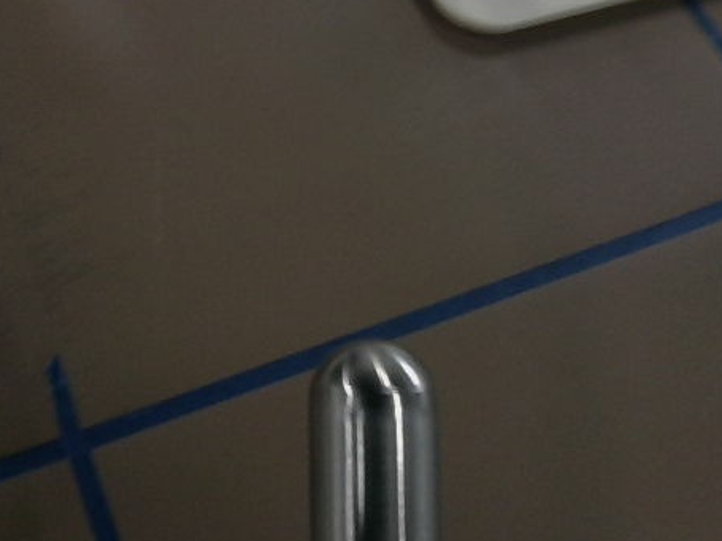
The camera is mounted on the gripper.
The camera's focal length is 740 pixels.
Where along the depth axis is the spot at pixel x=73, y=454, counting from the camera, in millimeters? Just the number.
316

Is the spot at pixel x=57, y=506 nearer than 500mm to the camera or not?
Yes

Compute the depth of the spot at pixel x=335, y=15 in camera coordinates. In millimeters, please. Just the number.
401

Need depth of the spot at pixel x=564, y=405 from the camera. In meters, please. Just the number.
0.349

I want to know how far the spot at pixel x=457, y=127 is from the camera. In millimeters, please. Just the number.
388

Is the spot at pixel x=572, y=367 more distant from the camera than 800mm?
No

